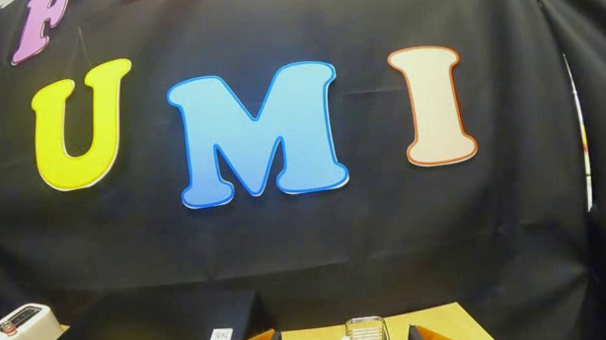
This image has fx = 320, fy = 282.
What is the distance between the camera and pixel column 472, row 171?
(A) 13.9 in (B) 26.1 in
(B)
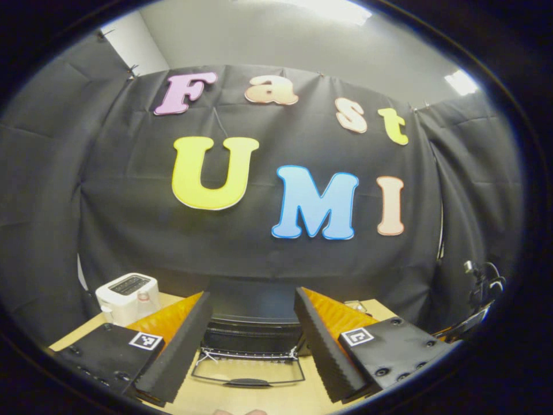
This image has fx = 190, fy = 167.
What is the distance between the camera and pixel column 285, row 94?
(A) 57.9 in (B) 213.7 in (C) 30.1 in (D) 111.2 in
(C)
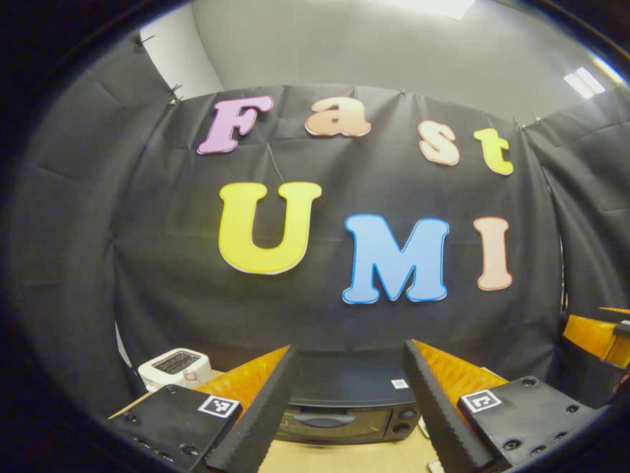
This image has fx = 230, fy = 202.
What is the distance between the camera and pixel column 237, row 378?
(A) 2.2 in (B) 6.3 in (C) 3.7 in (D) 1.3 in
(C)
